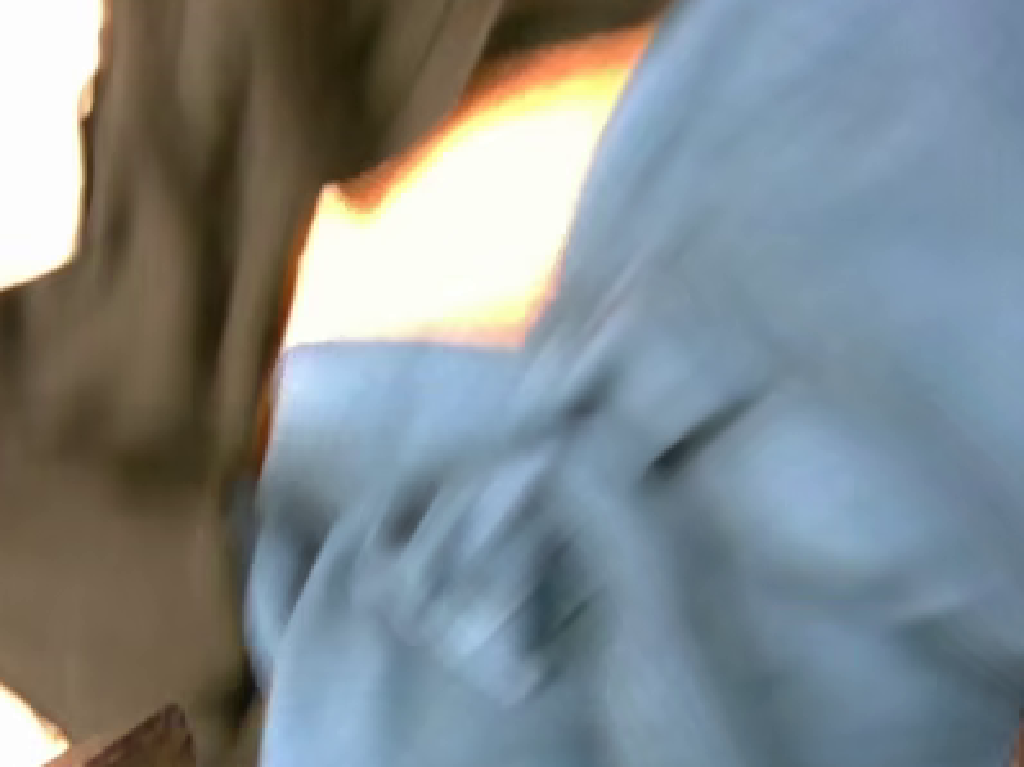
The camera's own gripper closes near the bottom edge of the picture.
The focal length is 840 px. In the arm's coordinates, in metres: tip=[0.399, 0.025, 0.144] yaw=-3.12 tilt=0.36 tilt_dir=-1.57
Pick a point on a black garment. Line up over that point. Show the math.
Black garment: at (55, 485)
Where the gripper would land: (600, 519)
Gap right in the image: about -0.141 m
Gap up in the image: about 0.013 m
Image right, in the arm's axes = (cos(yaw), sin(yaw)) = (cos(-3.12), sin(-3.12)) = (-1.000, -0.022)
Image up, in the arm's axes = (-sin(yaw), cos(yaw)) = (0.022, -1.000)
Move = gap right * image right + gap up * image up = -0.141 * (-1.000, -0.022) + 0.013 * (0.022, -1.000) = (0.141, -0.010) m
New position = tip + move = (0.399, 0.025) + (0.141, -0.010) = (0.540, 0.015) m
Distance to move = sqrt(0.141^2 + (-0.010)^2) = 0.141 m
Lined up before the move (within 0.02 m)? 0.141 >= 0.02, so no
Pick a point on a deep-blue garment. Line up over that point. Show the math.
Deep-blue garment: at (942, 446)
Where the gripper would land: (600, 519)
Gap right in the image: about 0.100 m
Gap up in the image: about 0.022 m
Image right, in the arm's axes = (cos(yaw), sin(yaw)) = (cos(-3.12), sin(-3.12)) = (-1.000, -0.022)
Image up, in the arm's axes = (-sin(yaw), cos(yaw)) = (0.022, -1.000)
Move = gap right * image right + gap up * image up = 0.100 * (-1.000, -0.022) + 0.022 * (0.022, -1.000) = (-0.100, -0.024) m
New position = tip + move = (0.399, 0.025) + (-0.100, -0.024) = (0.299, 0.001) m
Distance to move = sqrt((-0.100)^2 + (-0.024)^2) = 0.103 m
Lined up before the move (within 0.02 m)? 0.103 >= 0.02, so no
